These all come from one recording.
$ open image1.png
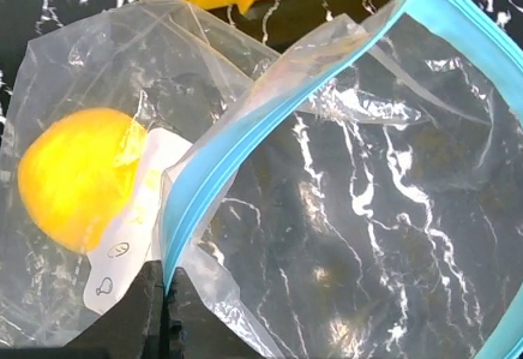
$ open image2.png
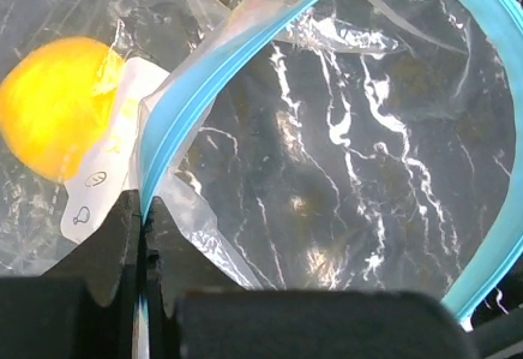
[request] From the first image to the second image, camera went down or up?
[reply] Down.
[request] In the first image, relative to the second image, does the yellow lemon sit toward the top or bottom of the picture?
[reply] Bottom.
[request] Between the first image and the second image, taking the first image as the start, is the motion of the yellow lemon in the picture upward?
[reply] Yes.
